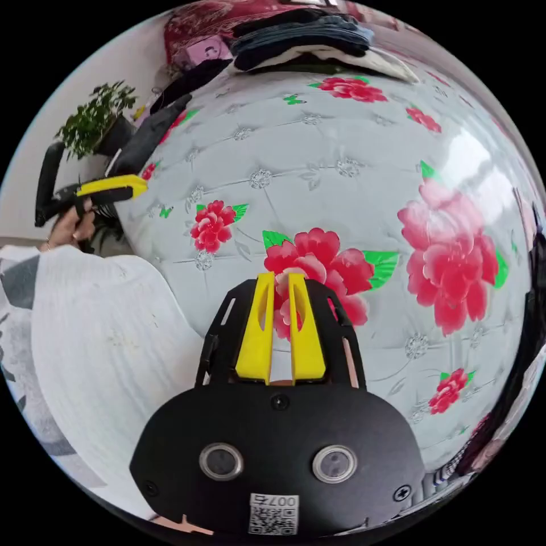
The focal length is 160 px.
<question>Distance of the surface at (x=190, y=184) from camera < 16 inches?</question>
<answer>yes</answer>
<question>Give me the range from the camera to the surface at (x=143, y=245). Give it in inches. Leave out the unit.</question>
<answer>7.7</answer>
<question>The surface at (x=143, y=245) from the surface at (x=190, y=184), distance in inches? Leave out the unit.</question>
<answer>4.7</answer>
